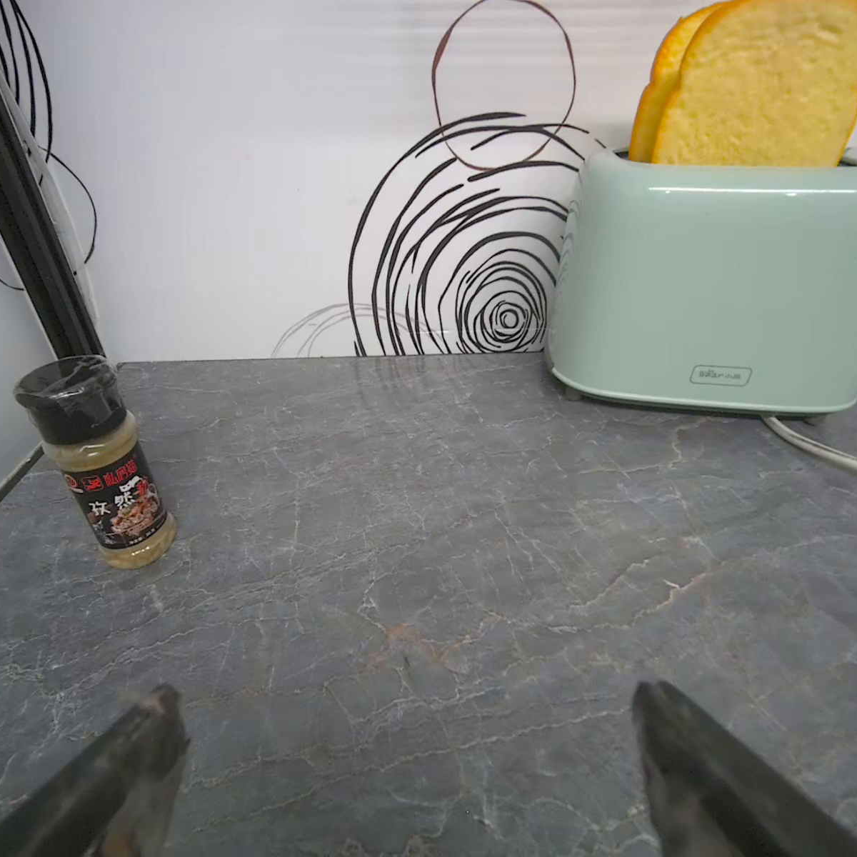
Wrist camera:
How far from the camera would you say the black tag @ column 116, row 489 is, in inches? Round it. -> 10 inches
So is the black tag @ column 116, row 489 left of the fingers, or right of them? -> Left
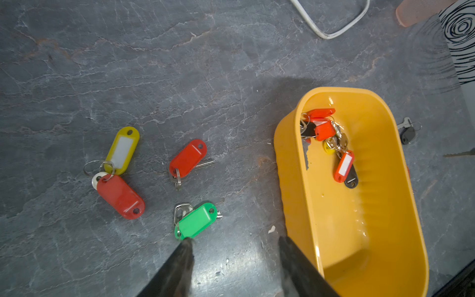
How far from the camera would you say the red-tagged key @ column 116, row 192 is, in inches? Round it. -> 6 inches
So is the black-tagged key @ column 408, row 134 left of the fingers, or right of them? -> Right
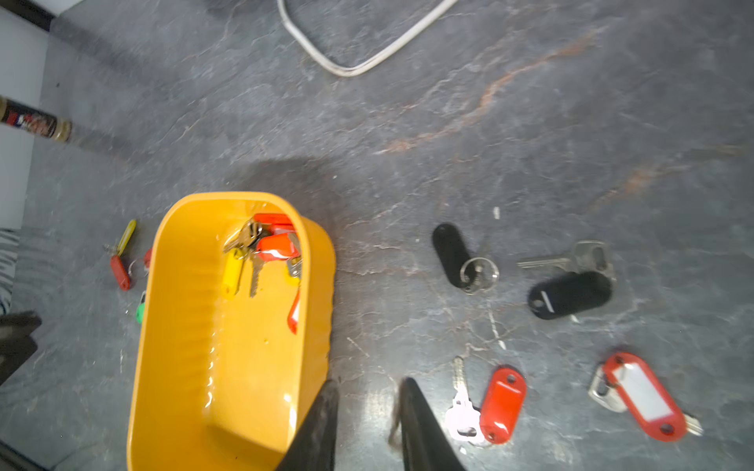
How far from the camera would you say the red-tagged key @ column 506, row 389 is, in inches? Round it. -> 7 inches
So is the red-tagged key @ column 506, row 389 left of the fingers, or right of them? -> Right
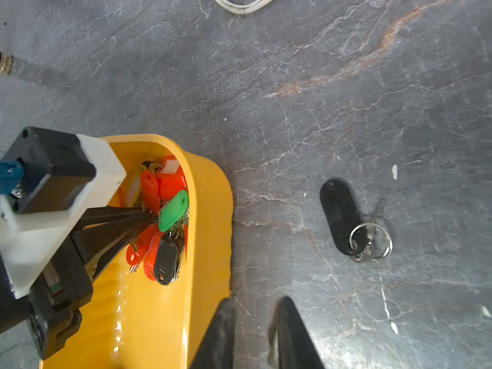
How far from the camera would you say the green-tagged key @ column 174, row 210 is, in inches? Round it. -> 9 inches
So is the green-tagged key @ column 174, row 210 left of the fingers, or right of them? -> Left
